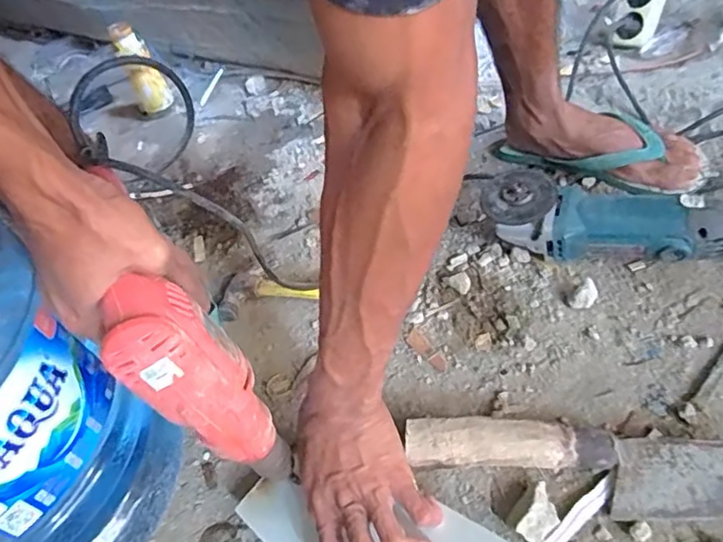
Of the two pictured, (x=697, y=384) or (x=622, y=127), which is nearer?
(x=697, y=384)

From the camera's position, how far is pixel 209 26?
1130 millimetres

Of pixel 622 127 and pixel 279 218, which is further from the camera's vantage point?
pixel 279 218

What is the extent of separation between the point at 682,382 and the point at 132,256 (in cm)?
47.4

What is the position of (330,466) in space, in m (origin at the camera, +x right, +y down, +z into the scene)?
(-0.024, 0.145, 0.420)

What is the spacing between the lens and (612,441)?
0.472 m

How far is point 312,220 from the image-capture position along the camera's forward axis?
80.9 cm

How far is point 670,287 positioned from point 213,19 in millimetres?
931

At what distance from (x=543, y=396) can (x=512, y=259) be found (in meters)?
0.176

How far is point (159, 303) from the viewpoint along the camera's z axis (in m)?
0.347

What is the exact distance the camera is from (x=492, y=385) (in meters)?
0.558

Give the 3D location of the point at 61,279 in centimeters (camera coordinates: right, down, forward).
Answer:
(-17.9, 0.5, 33.8)

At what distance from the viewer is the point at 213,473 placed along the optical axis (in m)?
0.562

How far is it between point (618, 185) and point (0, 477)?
66.7 cm

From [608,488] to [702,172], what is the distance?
392mm

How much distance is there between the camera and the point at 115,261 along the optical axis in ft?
1.099

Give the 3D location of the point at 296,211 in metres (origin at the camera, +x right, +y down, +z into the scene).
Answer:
(-0.094, -0.085, 0.831)

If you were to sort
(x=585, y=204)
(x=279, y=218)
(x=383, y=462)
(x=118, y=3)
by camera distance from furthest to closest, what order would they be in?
(x=118, y=3) > (x=279, y=218) > (x=585, y=204) > (x=383, y=462)

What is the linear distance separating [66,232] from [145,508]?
26.7 centimetres

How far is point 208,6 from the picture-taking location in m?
1.099

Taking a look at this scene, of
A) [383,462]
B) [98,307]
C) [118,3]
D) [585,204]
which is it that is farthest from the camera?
[118,3]

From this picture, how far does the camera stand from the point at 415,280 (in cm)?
33.2

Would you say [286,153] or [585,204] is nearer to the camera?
[585,204]
